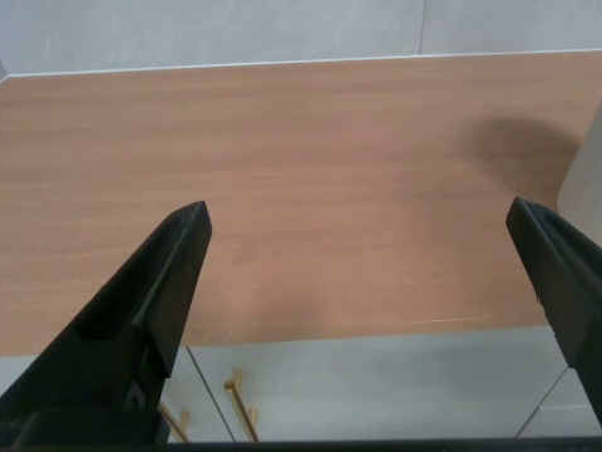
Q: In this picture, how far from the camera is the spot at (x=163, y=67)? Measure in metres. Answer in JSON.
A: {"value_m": 0.782}
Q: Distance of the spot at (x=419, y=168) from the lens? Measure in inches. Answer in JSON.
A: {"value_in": 19.9}
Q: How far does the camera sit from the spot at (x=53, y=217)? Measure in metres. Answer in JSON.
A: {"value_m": 0.475}
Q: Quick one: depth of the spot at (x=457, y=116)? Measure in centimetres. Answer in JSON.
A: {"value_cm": 60.0}
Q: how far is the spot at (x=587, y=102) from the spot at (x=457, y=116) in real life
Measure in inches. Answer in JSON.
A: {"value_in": 8.8}
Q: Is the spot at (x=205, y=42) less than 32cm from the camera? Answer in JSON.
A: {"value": false}
